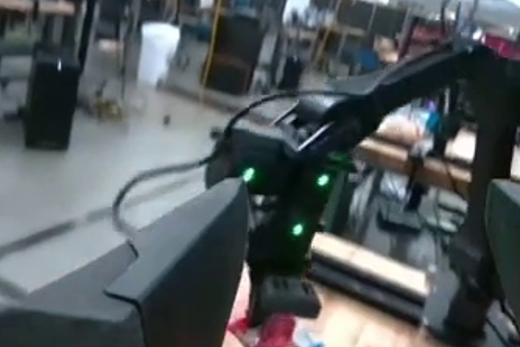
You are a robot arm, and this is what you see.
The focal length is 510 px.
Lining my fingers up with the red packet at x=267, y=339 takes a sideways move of 69 mm left.
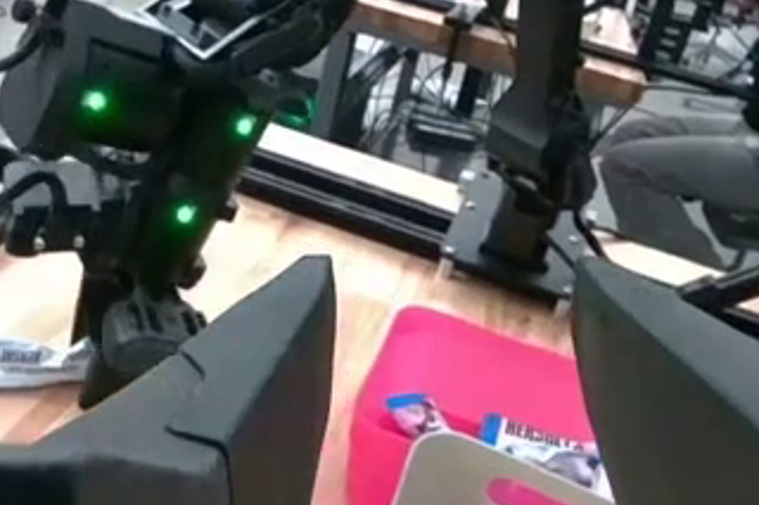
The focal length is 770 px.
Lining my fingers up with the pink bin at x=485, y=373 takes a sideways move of 49 mm right.
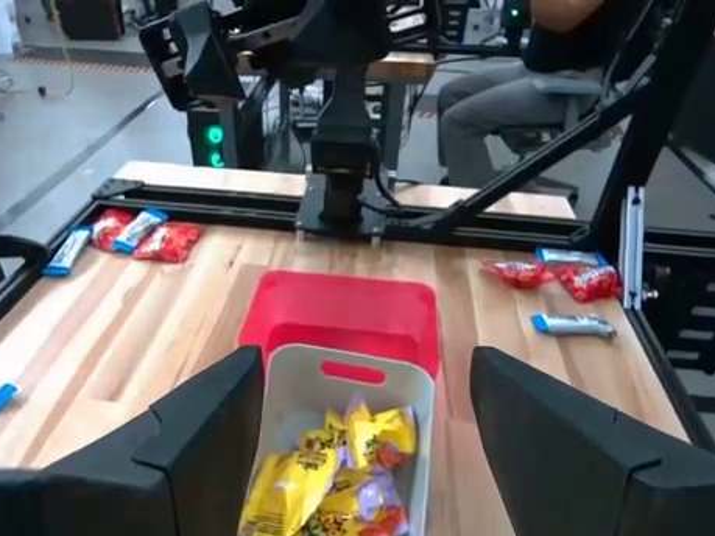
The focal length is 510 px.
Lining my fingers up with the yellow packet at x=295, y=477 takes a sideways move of 36 mm left.
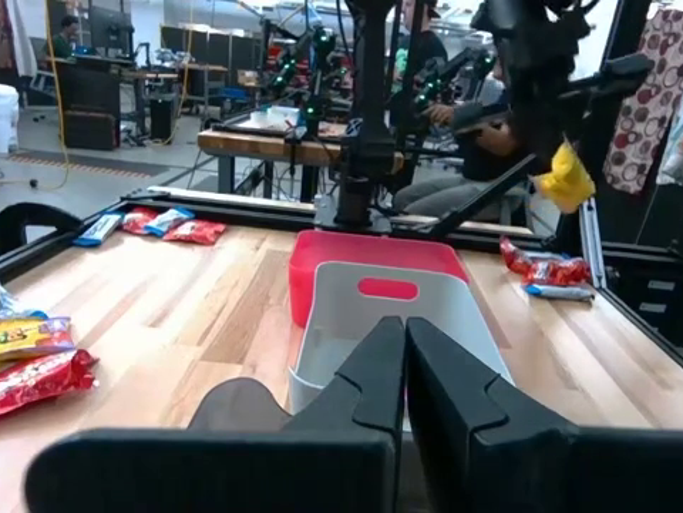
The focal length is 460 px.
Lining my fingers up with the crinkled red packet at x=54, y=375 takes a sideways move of 239 mm left.
